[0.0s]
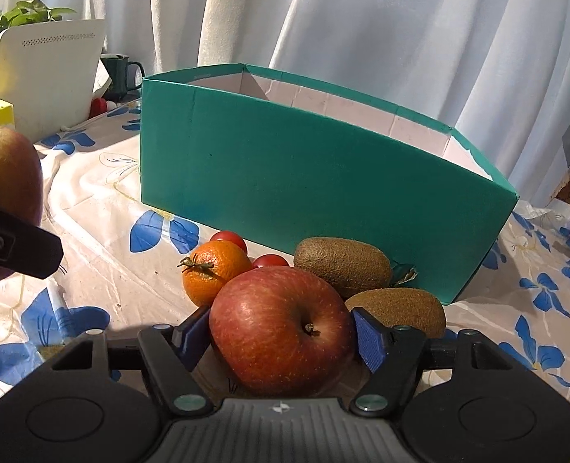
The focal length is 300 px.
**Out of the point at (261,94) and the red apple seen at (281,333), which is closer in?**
The nearer one is the red apple seen at (281,333).

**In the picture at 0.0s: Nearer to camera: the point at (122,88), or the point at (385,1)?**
Going with the point at (385,1).

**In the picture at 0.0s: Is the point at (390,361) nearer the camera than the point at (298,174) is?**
yes

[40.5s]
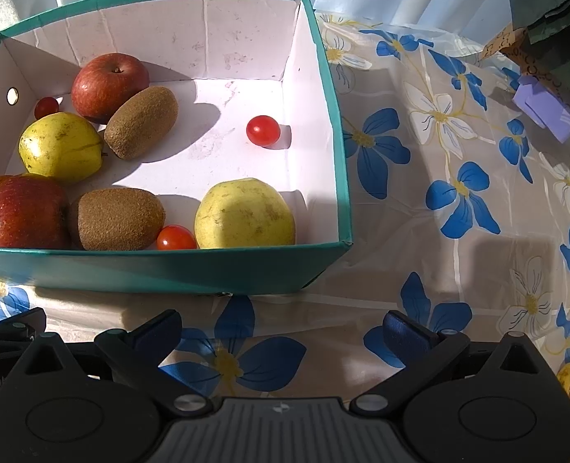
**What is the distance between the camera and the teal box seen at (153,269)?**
I'd estimate 12.1 centimeters.

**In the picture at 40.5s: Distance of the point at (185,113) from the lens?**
24.9 centimeters from the camera.

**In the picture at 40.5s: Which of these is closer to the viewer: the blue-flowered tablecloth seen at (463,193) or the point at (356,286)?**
Should be the point at (356,286).

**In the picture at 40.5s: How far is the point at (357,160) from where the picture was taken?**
It's roughly 25.5 centimeters from the lens.

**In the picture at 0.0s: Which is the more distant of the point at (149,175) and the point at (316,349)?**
The point at (149,175), by depth.

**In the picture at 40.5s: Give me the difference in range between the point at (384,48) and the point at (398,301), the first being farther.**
Estimated 10.3 centimeters.

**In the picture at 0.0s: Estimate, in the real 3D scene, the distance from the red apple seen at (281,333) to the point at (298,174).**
I get 12.0 centimeters.

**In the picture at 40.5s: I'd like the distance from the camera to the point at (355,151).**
The camera is 25.8 centimeters from the point at (355,151).

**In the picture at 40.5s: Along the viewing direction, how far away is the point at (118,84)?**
I'd say 19.8 centimeters.

